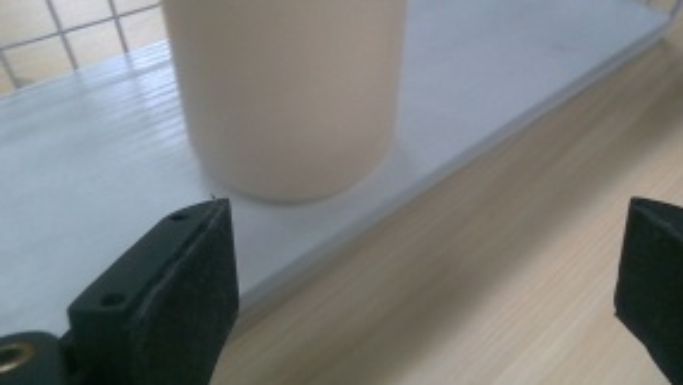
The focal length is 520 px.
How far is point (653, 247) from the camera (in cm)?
8.6
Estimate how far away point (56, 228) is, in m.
0.185
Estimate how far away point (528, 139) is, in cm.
26.3
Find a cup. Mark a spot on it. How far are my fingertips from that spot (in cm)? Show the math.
Where the fingertips would meet: pixel (422, 226), depth ≈ 11.2 cm
Cup: pixel (309, 120), depth ≈ 17.4 cm
Ahead = object depth − fingertip depth = 17.4 − 11.2 = 6.2 cm
Right of the fingertips ≈ -3.2 cm
Down from the fingertips ≈ -3.2 cm
Straight-line distance = √(ahead² + right² + down²) = √(6.2² + (-3.2)² + (-3.2)²) = 7.7 cm
